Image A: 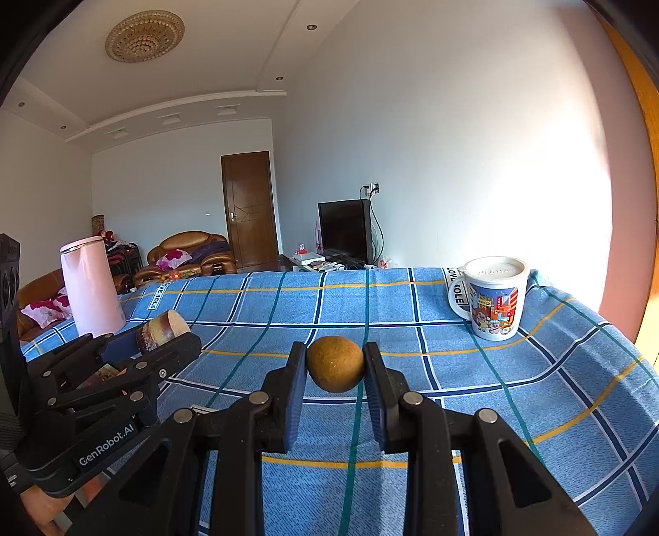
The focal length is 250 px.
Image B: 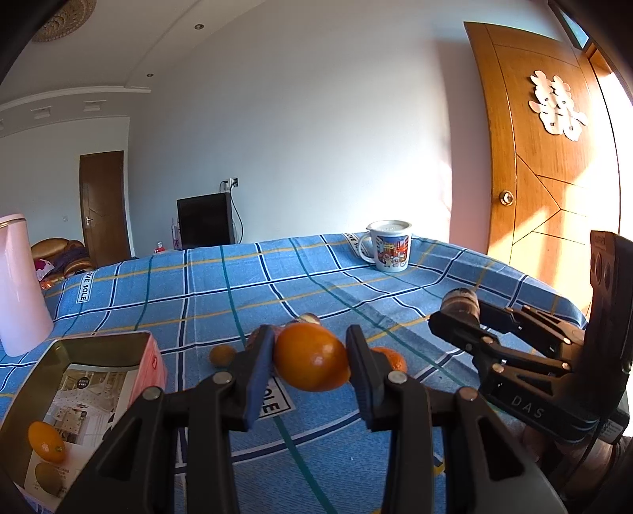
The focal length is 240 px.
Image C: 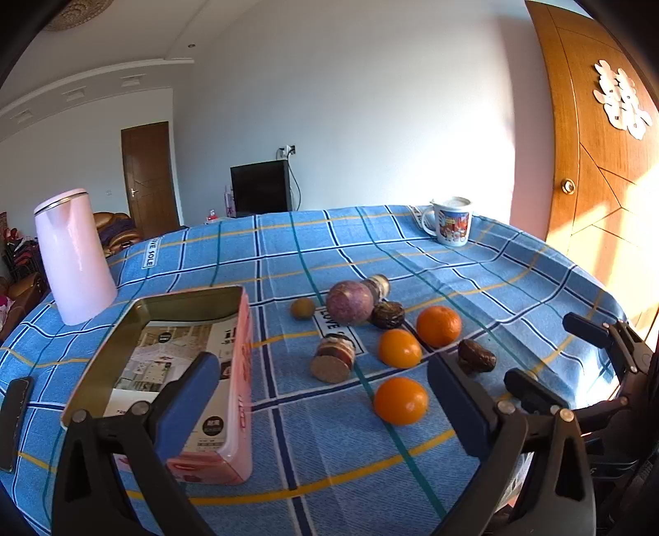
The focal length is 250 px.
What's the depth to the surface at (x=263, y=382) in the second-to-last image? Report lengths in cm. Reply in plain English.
I'd say 9 cm.
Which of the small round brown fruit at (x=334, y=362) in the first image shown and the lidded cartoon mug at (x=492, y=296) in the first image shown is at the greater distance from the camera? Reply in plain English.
Probably the lidded cartoon mug.
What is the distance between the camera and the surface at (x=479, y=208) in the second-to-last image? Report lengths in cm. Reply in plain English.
I'd estimate 87 cm.
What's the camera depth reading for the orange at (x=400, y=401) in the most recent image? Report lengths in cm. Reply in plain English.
Close to 15 cm.
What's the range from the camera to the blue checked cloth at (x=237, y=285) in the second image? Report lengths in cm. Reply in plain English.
42 cm.
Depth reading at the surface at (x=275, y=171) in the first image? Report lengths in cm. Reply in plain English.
It's 410 cm away.
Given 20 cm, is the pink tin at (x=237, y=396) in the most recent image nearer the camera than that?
yes
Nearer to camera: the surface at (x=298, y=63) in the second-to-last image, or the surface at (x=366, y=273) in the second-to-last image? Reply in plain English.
The surface at (x=366, y=273) in the second-to-last image, I think.
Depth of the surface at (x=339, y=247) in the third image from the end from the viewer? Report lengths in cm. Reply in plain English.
200 cm, roughly.
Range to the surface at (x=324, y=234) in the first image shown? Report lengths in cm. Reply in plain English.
Close to 221 cm.
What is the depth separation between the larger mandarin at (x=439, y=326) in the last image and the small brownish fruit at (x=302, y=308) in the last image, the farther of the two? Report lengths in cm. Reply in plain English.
It's 6 cm farther away.
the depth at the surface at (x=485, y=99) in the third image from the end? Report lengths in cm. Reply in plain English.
Depth: 73 cm.
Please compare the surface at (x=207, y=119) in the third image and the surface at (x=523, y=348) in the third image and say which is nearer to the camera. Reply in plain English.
I'd say the surface at (x=523, y=348) in the third image.
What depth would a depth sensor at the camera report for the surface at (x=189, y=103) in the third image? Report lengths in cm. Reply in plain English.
I'd estimate 253 cm.
